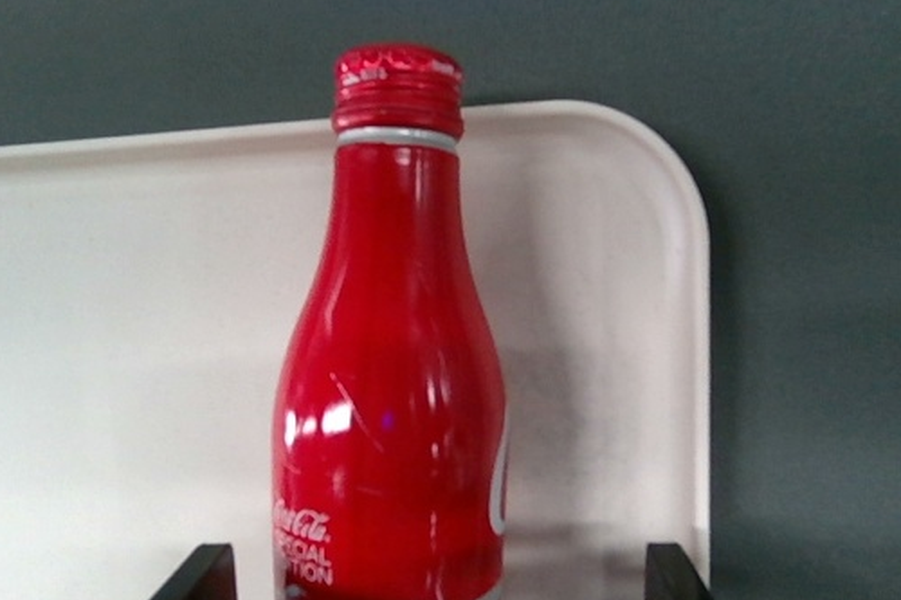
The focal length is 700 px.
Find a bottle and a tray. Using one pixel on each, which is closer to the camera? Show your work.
Bottle: pixel (399, 427), depth ≈ 13.5 cm
Tray: pixel (71, 334), depth ≈ 21.3 cm
Depths: 13.5 < 21.3
Closer: bottle
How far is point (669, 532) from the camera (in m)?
0.174
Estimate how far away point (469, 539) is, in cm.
14.0
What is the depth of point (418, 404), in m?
0.136
